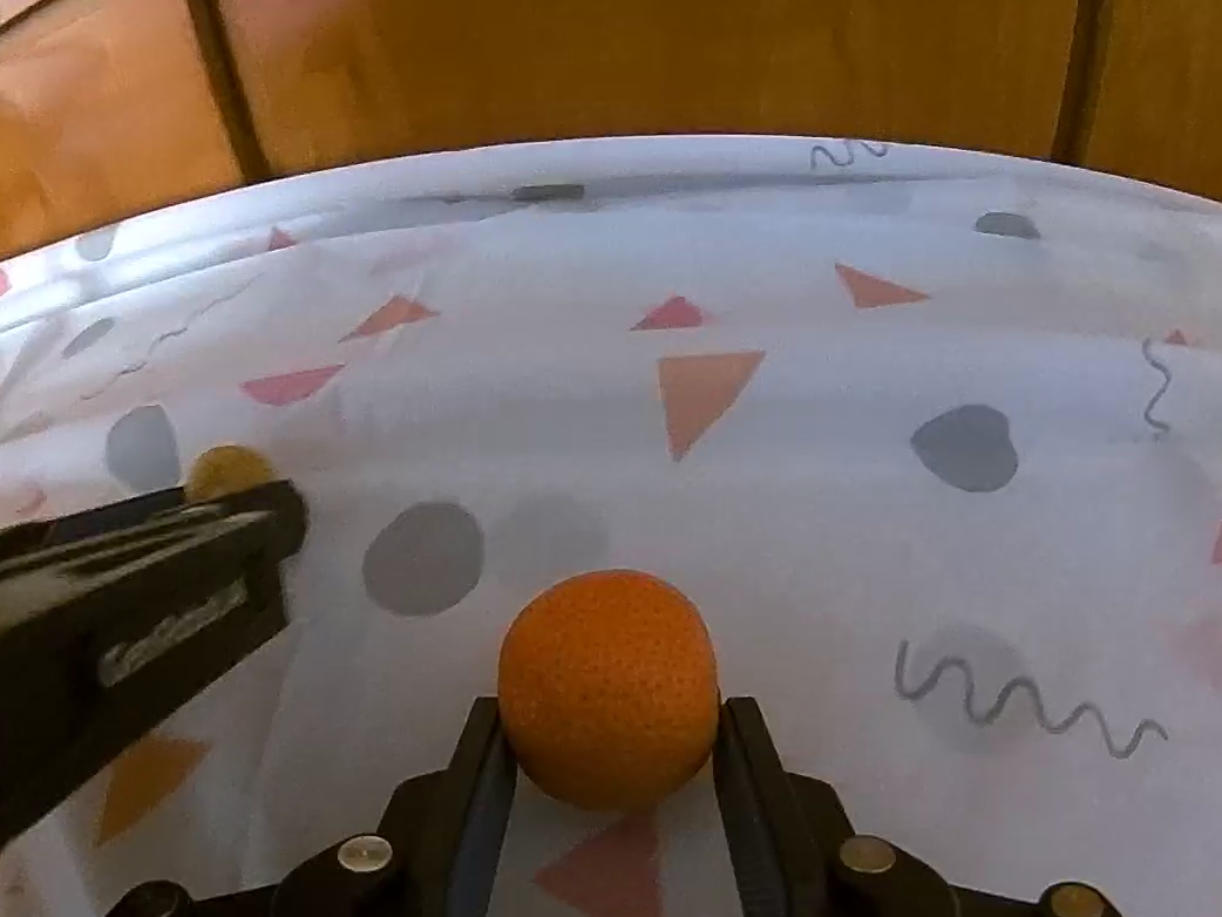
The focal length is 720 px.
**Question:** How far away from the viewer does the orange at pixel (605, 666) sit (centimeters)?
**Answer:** About 10.0 centimetres

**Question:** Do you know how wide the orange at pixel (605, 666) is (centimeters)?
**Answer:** About 3.3 centimetres

